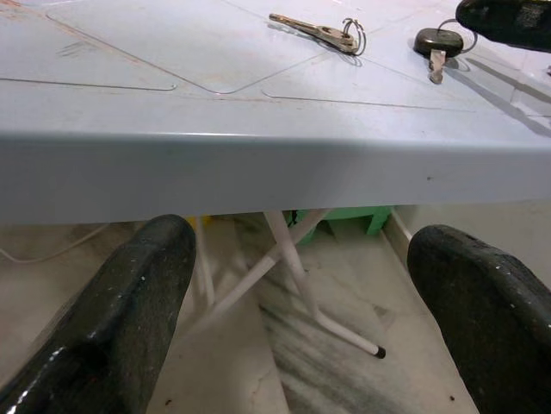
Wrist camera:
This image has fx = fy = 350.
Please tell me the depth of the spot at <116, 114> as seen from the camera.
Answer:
Approx. 0.125 meters
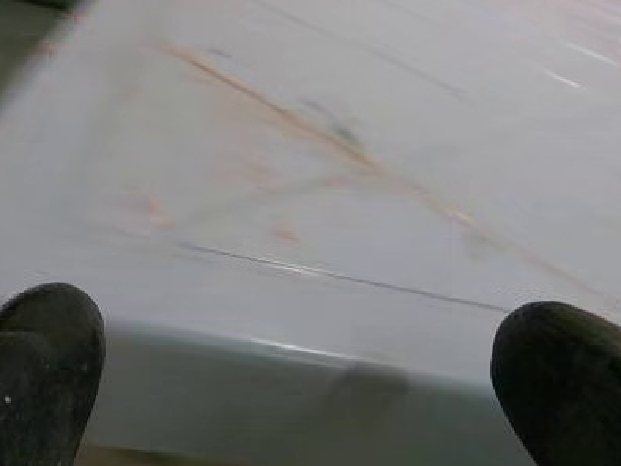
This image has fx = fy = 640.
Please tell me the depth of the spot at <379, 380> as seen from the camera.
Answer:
Approx. 0.137 meters
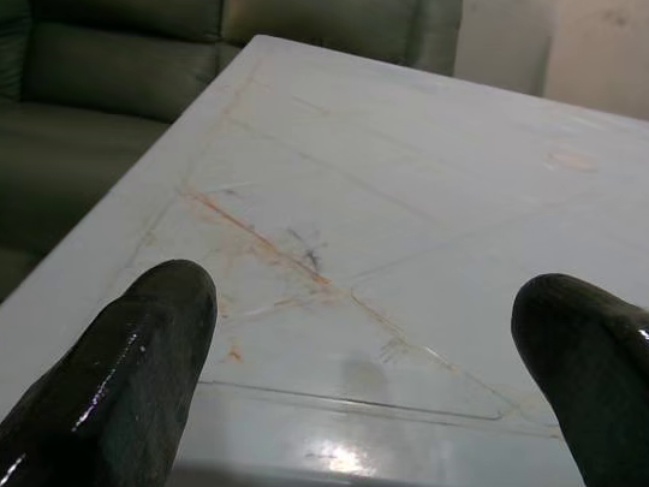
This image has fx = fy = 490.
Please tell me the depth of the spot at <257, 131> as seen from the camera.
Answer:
Approx. 0.406 meters
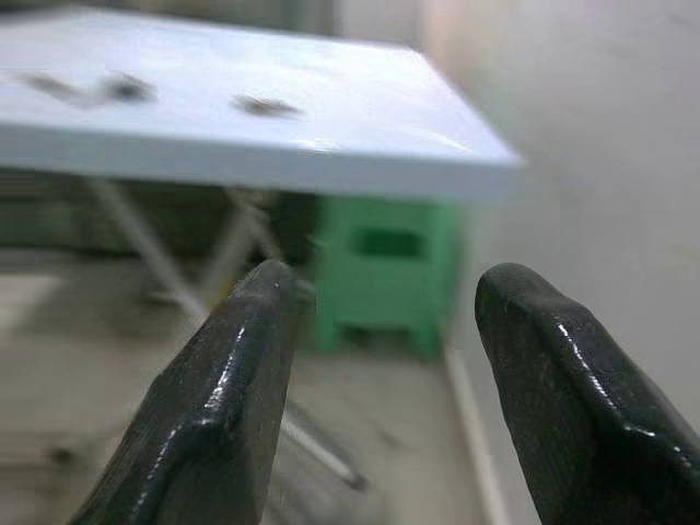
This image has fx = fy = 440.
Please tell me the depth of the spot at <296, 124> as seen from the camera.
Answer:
Approx. 0.411 meters
